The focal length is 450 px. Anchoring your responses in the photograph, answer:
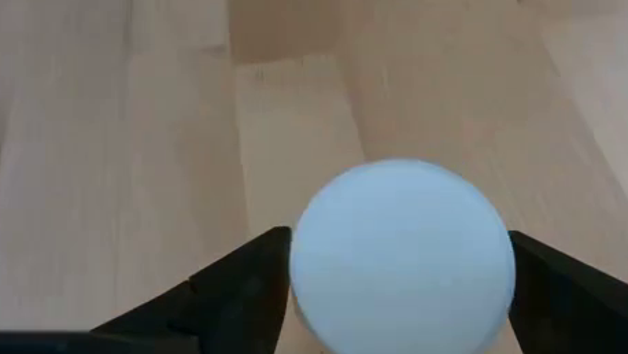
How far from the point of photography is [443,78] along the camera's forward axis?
186 millimetres

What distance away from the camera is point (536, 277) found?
82 mm

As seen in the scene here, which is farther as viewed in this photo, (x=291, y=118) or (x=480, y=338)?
(x=291, y=118)

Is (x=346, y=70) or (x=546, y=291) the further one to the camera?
(x=346, y=70)

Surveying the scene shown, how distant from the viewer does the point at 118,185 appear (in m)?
0.174

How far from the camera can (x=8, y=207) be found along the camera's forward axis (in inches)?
6.80

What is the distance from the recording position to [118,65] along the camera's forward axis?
20.3 centimetres

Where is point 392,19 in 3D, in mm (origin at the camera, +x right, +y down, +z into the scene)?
(37, -73, 204)

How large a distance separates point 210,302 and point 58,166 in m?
0.140

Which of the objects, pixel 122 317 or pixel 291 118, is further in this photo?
pixel 291 118

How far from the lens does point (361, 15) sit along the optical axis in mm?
207

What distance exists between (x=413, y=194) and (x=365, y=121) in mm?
96

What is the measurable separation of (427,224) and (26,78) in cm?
19.5

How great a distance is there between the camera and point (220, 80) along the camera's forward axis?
195 millimetres

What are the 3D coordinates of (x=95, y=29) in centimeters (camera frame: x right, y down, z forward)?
(-10.1, -6.8, 21.5)

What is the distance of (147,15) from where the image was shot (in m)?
0.217

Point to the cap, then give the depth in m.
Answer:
[402,264], 0.082 m

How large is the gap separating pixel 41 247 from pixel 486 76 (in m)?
0.183
